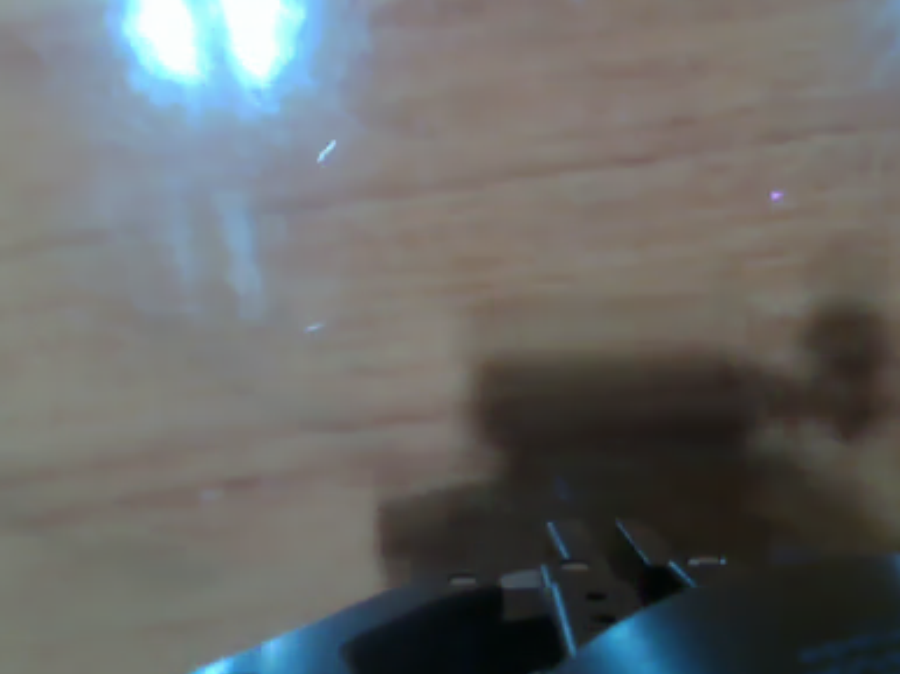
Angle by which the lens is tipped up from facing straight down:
10 degrees
